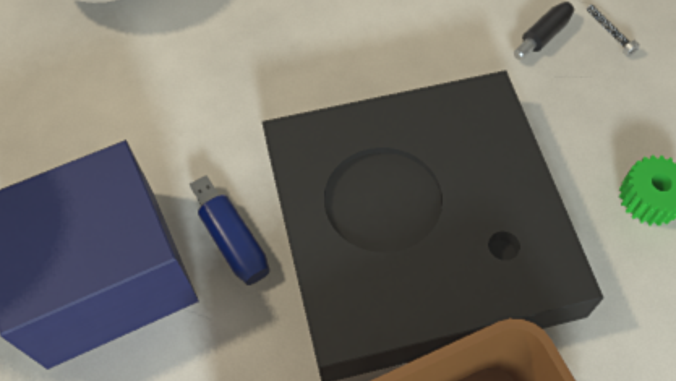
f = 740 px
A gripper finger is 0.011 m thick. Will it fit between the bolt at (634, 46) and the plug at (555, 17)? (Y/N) N
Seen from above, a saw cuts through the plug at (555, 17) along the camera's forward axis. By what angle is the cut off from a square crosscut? 46 deg
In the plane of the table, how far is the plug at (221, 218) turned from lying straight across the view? 58 deg
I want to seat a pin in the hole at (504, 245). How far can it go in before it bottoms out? 0.008 m
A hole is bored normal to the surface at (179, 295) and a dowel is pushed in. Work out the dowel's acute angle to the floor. 0 deg
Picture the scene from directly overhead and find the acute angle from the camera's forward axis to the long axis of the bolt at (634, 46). 29 deg
